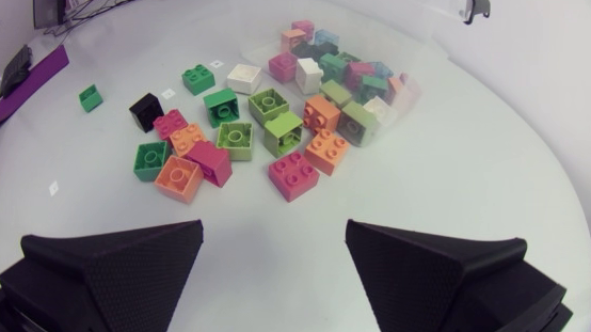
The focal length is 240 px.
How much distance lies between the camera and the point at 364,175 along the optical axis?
0.758ft

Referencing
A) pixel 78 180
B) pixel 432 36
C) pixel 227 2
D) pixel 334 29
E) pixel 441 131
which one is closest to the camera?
pixel 432 36

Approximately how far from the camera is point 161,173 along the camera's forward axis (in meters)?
0.19

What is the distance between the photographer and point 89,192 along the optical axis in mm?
189

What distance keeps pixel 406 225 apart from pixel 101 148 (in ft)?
1.12

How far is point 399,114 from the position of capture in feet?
0.79

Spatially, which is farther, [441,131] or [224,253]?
[441,131]

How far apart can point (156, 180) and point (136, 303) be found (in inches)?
6.15

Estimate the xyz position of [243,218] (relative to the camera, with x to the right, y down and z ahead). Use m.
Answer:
(-0.043, 0.044, 0.197)

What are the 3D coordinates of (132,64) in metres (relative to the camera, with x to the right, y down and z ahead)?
(-0.271, -0.172, 0.316)

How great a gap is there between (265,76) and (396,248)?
28.5 centimetres

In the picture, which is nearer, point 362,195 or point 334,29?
point 334,29

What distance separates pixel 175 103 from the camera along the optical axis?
26.7 cm

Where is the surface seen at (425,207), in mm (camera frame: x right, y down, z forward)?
(130, 41, 216)

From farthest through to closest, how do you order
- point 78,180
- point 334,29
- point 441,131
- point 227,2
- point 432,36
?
point 227,2 > point 441,131 > point 78,180 > point 334,29 > point 432,36

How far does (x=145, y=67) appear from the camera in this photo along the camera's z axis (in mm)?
309

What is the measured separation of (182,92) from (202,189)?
14.8 centimetres

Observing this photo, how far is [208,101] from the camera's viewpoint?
0.741ft

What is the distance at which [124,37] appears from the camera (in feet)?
1.24

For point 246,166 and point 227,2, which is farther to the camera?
point 227,2

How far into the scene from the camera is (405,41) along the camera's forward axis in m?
0.13

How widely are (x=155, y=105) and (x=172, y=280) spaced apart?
0.716ft

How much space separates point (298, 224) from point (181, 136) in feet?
0.45
